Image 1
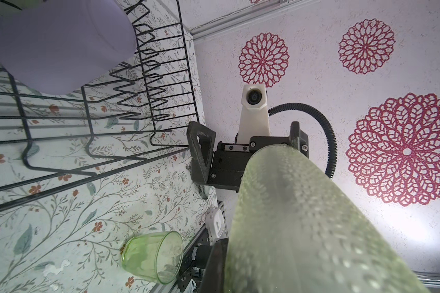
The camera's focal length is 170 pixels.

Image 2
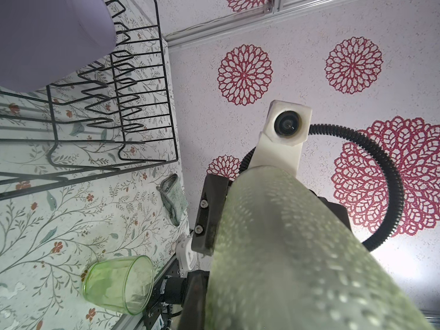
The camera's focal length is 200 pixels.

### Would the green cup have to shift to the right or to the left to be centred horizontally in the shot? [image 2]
right

